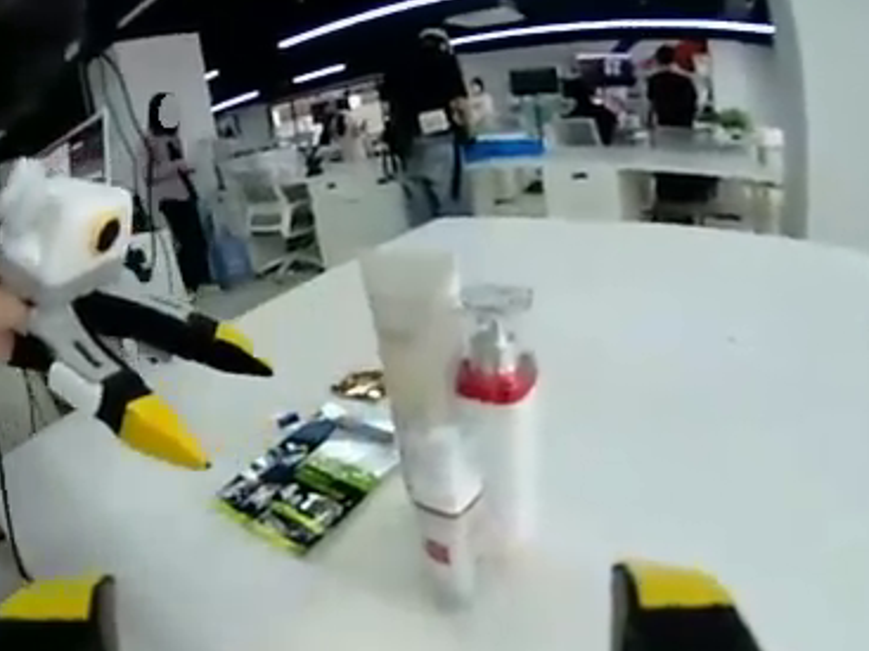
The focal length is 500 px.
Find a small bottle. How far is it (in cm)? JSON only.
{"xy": [496, 375], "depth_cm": 23.3}
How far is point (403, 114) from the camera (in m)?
2.297
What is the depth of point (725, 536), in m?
0.243
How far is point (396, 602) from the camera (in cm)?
26.8
